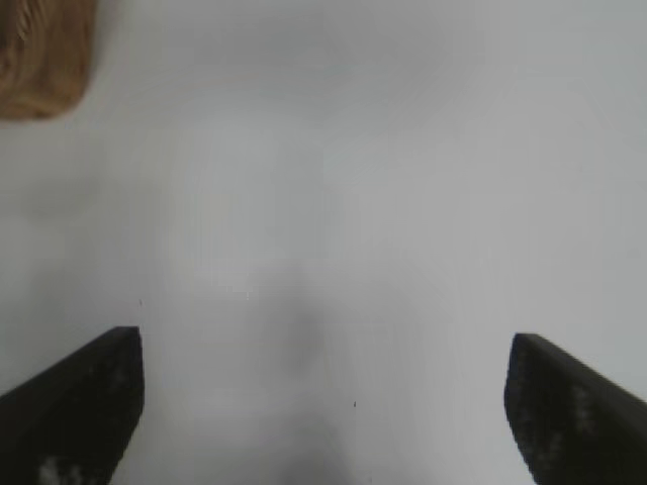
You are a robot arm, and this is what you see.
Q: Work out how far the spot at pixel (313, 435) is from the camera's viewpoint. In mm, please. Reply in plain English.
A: The spot at pixel (313, 435) is at a depth of 301 millimeters.
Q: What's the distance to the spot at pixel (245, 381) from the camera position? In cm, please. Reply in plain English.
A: Along the camera's viewing axis, the spot at pixel (245, 381) is 30.6 centimeters out.
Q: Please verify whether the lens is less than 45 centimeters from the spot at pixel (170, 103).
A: Yes
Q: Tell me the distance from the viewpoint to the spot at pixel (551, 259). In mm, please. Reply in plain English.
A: Seen from the camera, the spot at pixel (551, 259) lies at a depth of 315 millimeters.
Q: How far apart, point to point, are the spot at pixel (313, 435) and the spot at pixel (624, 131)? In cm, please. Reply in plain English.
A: The actual distance between the spot at pixel (313, 435) and the spot at pixel (624, 131) is close to 26.2 centimeters.
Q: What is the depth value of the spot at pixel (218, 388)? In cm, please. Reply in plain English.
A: The range from the camera to the spot at pixel (218, 388) is 30.5 centimeters.
